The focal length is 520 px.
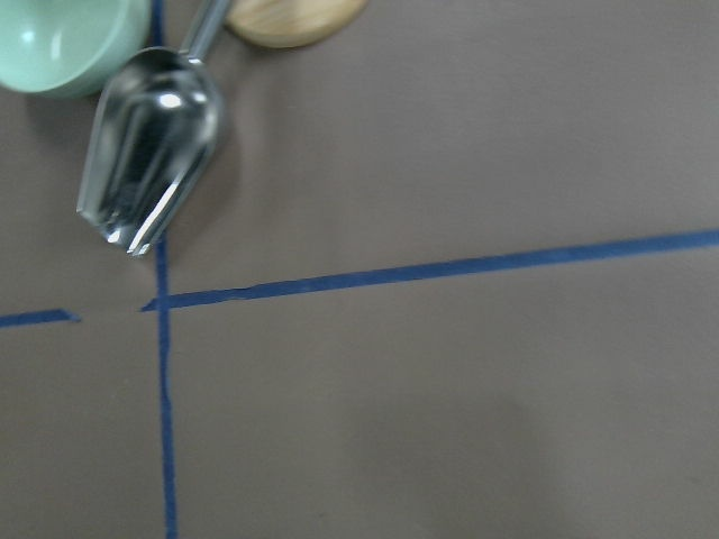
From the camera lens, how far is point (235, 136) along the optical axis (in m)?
0.386

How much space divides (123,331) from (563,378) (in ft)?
1.027

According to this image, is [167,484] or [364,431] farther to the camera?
[167,484]

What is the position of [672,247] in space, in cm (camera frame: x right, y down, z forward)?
(18.5, -1.2, 30.7)

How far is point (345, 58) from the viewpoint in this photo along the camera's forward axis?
371 millimetres

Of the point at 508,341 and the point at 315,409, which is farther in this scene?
the point at 315,409

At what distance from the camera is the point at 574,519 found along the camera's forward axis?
30.6 centimetres

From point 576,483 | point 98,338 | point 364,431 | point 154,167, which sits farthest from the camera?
point 98,338

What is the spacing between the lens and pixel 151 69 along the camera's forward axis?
0.355 meters

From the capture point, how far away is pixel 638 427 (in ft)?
0.994

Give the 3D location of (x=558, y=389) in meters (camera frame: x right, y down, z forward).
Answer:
(0.120, 0.074, 0.315)

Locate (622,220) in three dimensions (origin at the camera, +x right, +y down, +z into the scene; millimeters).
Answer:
(159, -29, 316)

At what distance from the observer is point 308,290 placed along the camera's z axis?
36.0 cm

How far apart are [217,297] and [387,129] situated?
17.0 centimetres

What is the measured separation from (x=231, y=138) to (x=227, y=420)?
0.671 ft

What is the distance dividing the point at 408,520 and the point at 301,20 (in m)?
0.346

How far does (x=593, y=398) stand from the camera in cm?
31.0

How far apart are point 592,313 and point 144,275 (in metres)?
0.314

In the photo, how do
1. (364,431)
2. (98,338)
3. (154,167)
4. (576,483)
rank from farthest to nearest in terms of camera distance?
1. (98,338)
2. (154,167)
3. (364,431)
4. (576,483)

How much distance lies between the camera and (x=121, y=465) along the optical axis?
15.04 inches

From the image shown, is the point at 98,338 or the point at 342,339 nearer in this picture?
the point at 342,339

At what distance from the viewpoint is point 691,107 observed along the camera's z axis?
1.026 feet

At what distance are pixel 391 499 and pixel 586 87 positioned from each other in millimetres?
290
